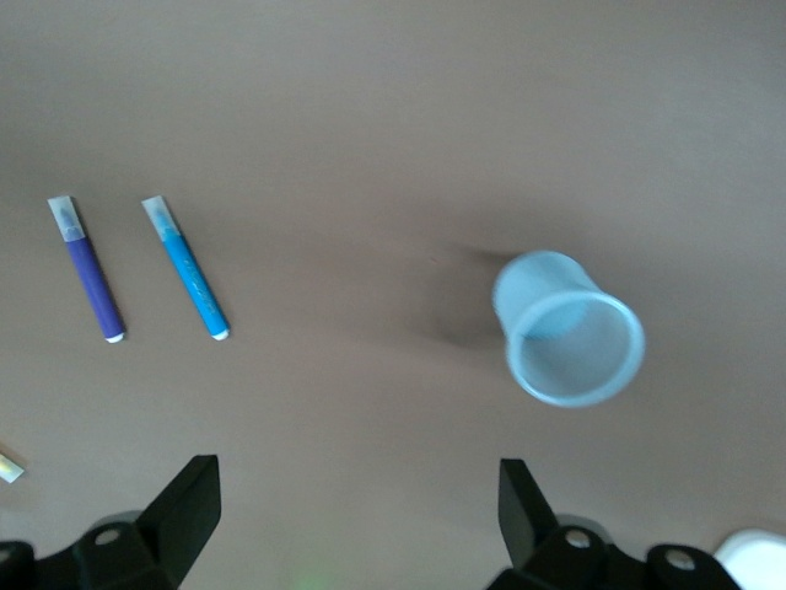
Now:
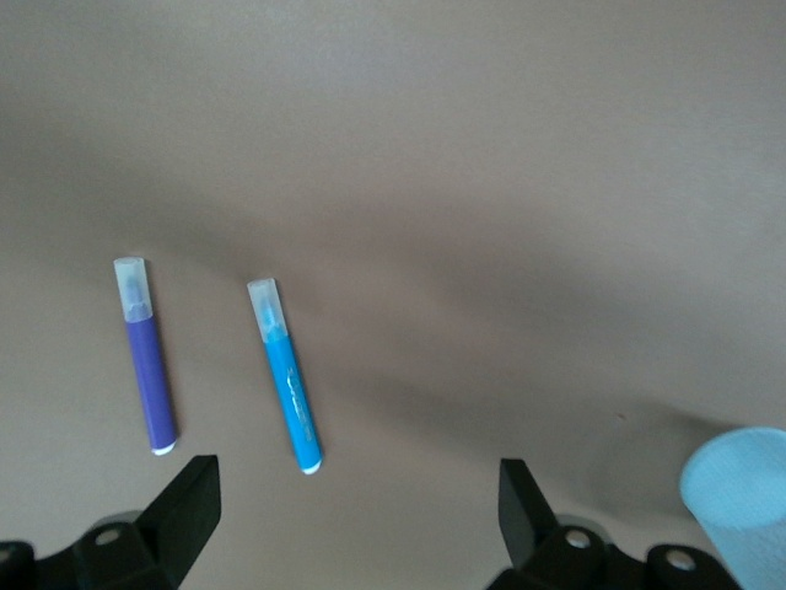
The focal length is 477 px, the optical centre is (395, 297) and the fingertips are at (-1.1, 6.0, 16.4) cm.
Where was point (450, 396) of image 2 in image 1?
[306, 261]
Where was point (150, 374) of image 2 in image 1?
[92, 281]
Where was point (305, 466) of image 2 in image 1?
[215, 333]
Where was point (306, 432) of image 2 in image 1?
[209, 306]
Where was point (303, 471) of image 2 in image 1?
[215, 337]
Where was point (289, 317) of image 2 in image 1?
[178, 220]
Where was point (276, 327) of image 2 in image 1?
[169, 229]
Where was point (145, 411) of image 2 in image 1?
[94, 311]
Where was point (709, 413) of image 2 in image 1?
[497, 248]
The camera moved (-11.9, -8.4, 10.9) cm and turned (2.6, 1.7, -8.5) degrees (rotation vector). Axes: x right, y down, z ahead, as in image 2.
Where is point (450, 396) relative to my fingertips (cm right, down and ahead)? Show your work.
In image 1: (306, 261)
Lens distortion: small
Corrected for the turn = (306, 261) rotated by (-2.6, -1.7, 8.5) degrees = (296, 269)
Shift in x = 296 - 450 = -154 px
Pixels from centre = 296 - 395 = -99 px
Depth = (focal length × move right - pixels from centre × move ahead) / shift = (477 × (-11.9) - (-99) × 10.9) / (-154) = (-5676.3 - (-1079.1)) / (-154) = -4597.2 / (-154) = 29.9 cm
Right of the camera = (x - centre x) × depth / focal length = (450 - 395) × 29.9 / 477 = 3.4 cm
Down from the camera = (y - centre y) × depth / focal length = (396 - 297) × 29.9 / 477 = 6.2 cm
From the fingertips = (right, down, depth) - fingertips = (3.4, 6.2, 29.9) - (-1.1, 6.0, 16.4) = (4.5, 0.2, 13.5) cm
Would the fingertips close on that exact spot? no
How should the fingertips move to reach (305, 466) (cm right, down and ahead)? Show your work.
In image 1: (215, 333)
Lens distortion: small
Corrected for the turn = (215, 333) rotated by (-2.6, -1.7, 8.5) degrees = (193, 327)
Shift in y = 327 - 466 = -139 px
Pixels from centre = 327 - 297 = 30 px
Depth = (focal length × move down - pixels from centre × move ahead) / shift = (477 × (-8.4) - 30 × 10.9) / (-139) = (-4006.8 - 327) / (-139) = -4333.8 / (-139) = 31.2 cm
Right of the camera = (x - centre x) × depth / focal length = (305 - 395) × 31.2 / 477 = -5.9 cm
Down from the camera = (y - centre y) × depth / focal length = (466 - 297) × 31.2 / 477 = 11.1 cm
From the fingertips = (right, down, depth) - fingertips = (-5.9, 11.1, 31.2) - (-1.1, 6.0, 16.4) = (-4.8, 5.1, 14.8) cm
Would the fingertips close on that exact spot? no
